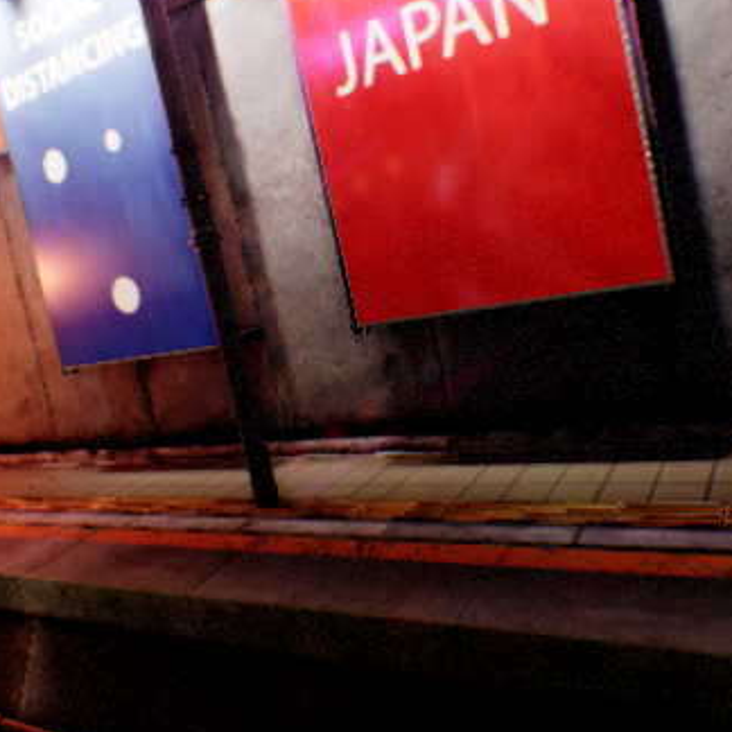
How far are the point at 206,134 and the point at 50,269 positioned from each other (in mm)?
2521

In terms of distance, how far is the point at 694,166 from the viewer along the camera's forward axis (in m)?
5.31

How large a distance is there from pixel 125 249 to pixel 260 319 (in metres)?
1.63

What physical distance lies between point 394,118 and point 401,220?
821mm

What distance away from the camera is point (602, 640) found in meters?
3.63

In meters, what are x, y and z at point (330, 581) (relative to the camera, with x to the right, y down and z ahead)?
(-0.24, 1.35, 4.80)

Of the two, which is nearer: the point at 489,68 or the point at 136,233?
the point at 489,68

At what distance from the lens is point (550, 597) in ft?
13.3

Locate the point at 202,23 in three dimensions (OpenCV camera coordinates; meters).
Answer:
(-1.72, -3.57, 7.14)

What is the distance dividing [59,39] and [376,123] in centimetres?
397

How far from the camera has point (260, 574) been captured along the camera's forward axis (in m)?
5.12

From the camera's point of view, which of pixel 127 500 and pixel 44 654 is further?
pixel 127 500

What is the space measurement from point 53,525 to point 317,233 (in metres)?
3.90

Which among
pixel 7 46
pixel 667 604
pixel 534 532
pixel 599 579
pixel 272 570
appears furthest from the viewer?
pixel 7 46

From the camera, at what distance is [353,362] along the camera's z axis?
7299 mm

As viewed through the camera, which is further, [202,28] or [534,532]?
[202,28]

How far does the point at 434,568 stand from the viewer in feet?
15.3

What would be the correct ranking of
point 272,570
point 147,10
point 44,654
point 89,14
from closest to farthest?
point 272,570
point 147,10
point 44,654
point 89,14

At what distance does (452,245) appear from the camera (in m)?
5.71

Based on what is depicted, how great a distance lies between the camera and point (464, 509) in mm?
5412

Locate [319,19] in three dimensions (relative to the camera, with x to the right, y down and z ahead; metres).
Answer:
(-0.40, -2.91, 5.75)

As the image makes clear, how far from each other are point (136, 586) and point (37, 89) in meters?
5.53

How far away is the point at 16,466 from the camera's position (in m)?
10.4
